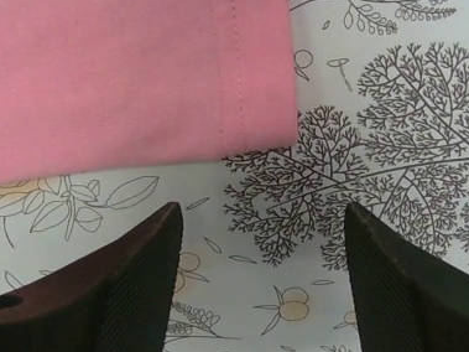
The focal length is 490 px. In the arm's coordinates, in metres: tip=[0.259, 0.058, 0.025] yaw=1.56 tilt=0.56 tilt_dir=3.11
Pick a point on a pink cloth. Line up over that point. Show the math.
Pink cloth: pixel (81, 4)
Spot straight below the gripper: (262, 192)
Error right in the picture ~ -0.053 m
Error up in the picture ~ 0.061 m
Picture right, in the arm's axes = (cos(yaw), sin(yaw)) = (cos(1.56), sin(1.56)) = (0.011, 1.000)
Picture up, in the arm's axes = (-sin(yaw), cos(yaw)) = (-1.000, 0.011)
Move = error right * picture right + error up * picture up = -0.053 * (0.011, 1.000) + 0.061 * (-1.000, 0.011) = (-0.062, -0.052) m
New position = tip + move = (0.259, 0.058) + (-0.062, -0.052) = (0.197, 0.006) m
Distance to move = sqrt((-0.062)**2 + (-0.052)**2) = 0.081 m
Lined up already (within 0.02 m)? 0.081 >= 0.02, so no
